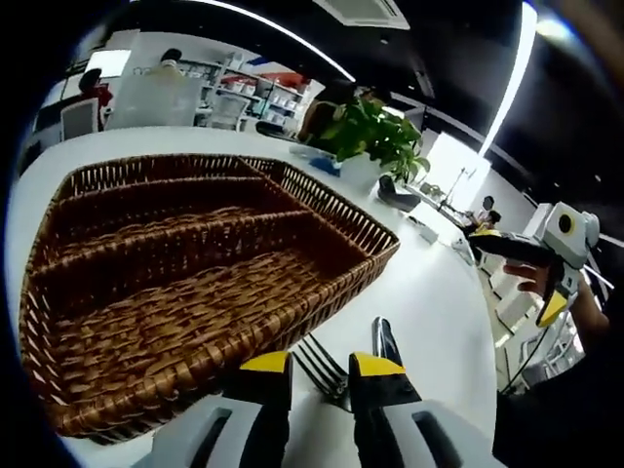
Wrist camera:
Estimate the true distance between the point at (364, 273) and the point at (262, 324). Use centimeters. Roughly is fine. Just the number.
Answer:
10
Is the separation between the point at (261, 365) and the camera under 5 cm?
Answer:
No.
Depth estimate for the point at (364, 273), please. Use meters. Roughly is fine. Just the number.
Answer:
0.16
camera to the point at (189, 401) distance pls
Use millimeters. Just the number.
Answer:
63
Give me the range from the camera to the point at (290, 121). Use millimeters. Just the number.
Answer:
3944
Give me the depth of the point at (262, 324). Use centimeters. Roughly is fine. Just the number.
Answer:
8
